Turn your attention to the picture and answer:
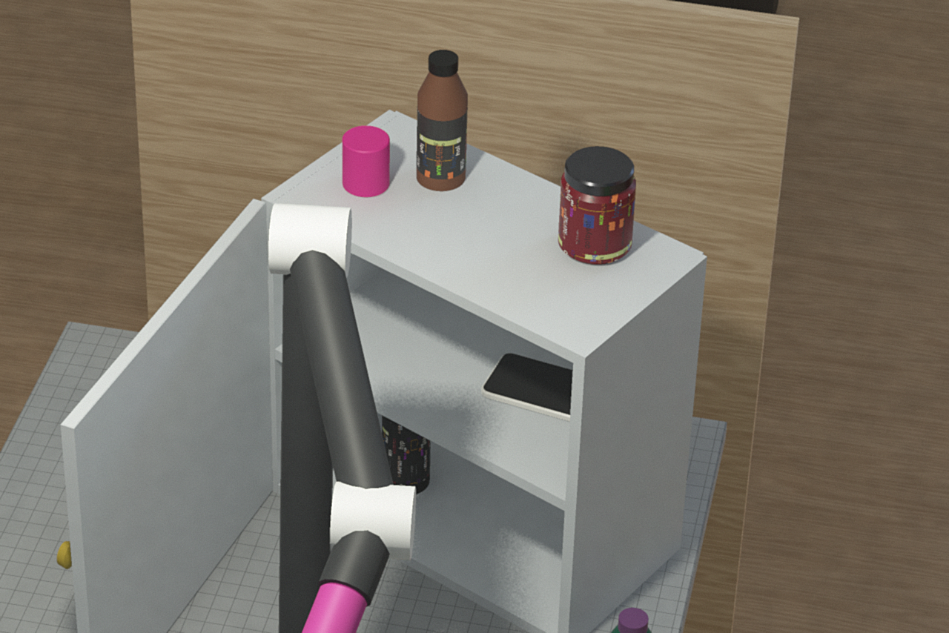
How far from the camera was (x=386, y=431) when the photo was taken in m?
3.143

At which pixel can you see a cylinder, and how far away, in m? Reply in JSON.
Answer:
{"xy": [365, 161], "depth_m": 2.945}

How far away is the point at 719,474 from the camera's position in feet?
12.435

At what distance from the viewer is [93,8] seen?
5.491 m

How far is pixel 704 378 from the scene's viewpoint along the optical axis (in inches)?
145.66

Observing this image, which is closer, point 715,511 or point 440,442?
point 440,442

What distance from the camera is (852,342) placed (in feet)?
15.613

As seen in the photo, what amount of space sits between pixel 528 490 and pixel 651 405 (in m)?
0.150

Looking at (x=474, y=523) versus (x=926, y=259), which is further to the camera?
(x=926, y=259)

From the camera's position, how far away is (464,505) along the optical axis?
3.177 m

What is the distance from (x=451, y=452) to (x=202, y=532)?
1.095 ft

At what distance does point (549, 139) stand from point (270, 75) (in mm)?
348

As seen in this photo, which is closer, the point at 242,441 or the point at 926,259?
the point at 242,441

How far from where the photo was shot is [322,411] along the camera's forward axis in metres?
2.494

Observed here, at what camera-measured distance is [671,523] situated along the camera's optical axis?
3105 mm

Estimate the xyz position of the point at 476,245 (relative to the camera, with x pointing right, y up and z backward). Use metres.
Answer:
(0.002, 0.070, -2.915)

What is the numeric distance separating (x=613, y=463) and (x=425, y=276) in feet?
0.880

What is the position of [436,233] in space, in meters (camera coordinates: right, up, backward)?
(-0.038, 0.082, -2.928)
